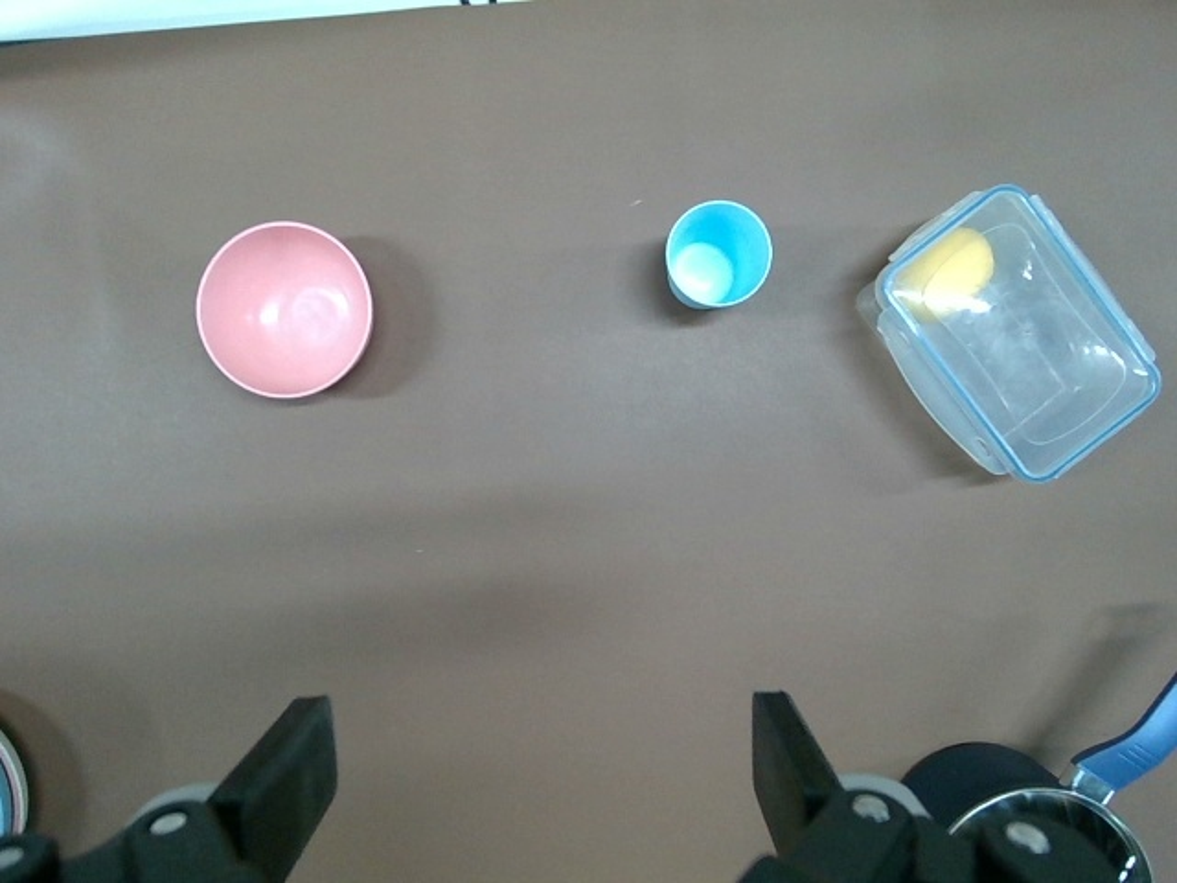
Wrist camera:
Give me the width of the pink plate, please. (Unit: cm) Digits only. 13.6
